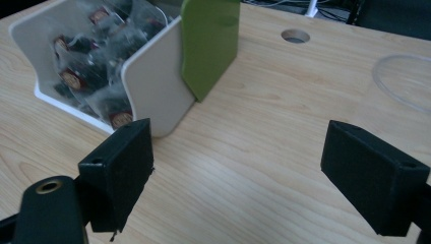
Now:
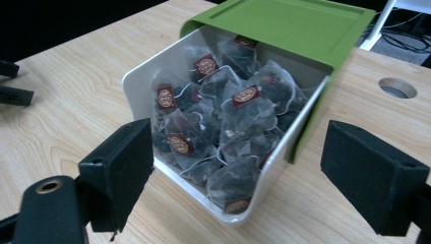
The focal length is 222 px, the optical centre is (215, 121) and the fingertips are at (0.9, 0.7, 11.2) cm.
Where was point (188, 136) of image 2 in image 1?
[76, 70]
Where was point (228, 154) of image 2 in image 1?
[113, 80]
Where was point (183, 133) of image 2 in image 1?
[71, 67]
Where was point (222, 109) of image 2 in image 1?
[106, 46]
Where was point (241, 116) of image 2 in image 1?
[114, 43]
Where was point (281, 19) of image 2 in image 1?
out of view
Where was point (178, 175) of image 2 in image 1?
[78, 110]
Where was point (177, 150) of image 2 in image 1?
[73, 88]
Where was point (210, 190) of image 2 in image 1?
[98, 109]
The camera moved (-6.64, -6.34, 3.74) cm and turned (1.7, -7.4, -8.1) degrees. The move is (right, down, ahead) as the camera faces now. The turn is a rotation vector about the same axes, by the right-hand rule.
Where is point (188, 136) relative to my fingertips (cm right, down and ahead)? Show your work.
In image 1: (76, 70)
Lens distortion: small
Without the rotation = (76, 70) rotated by (-1.7, 7.4, 8.1) degrees = (121, 64)
Parallax in y = 64 − 136 = -72 px
Pixels from centre = 64 − 121 = -57 px
Depth = (focal length × move down − pixels from centre × move ahead) / parallax = (222 × (-6.34) − (-57) × 3.74) / (-72) = (-1407.48 − (-213.18)) / (-72) = -1194.3 / (-72) = 16.6 cm
Right of the camera = (x − centre x) × depth / focal length = (188 − 215) × 16.6 / 222 = -2.0 cm
Down from the camera = (y − centre y) × depth / focal length = (136 − 121) × 16.6 / 222 = 1.1 cm
Offset = (right, down, depth) − fingertips = (-2.0, 1.1, 16.6) − (0.9, 0.7, 11.2) = (-2.9, 0.4, 5.4) cm
Is that point where the fingertips would close? no
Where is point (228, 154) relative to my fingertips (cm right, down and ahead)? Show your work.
In image 1: (113, 80)
Lens distortion: small
Without the rotation = (113, 80) rotated by (-1.7, 7.4, 8.1) degrees = (152, 77)
Parallax in y = 77 − 154 = -77 px
Pixels from centre = 77 − 121 = -44 px
Depth = (focal length × move down − pixels from centre × move ahead) / parallax = (222 × (-6.34) − (-44) × 3.74) / (-77) = (-1407.48 − (-164.56)) / (-77) = -1242.92 / (-77) = 16.1 cm
Right of the camera = (x − centre x) × depth / focal length = (228 − 215) × 16.1 / 222 = 0.9 cm
Down from the camera = (y − centre y) × depth / focal length = (154 − 121) × 16.1 / 222 = 2.4 cm
Offset = (right, down, depth) − fingertips = (0.9, 2.4, 16.1) − (0.9, 0.7, 11.2) = (0.0, 1.7, 4.9) cm
Is that point where the fingertips would close? no
